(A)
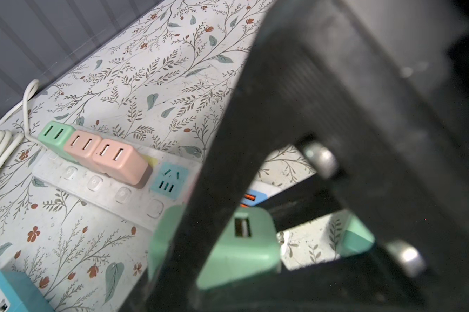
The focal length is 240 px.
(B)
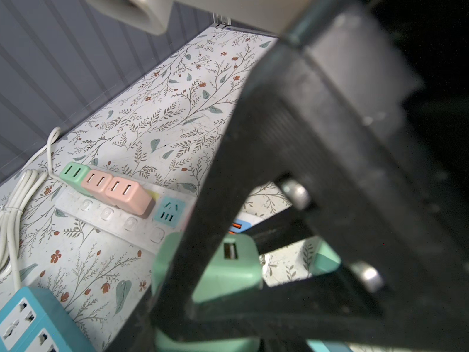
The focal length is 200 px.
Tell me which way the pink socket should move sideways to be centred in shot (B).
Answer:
right
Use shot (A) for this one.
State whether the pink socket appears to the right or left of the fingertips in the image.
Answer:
left
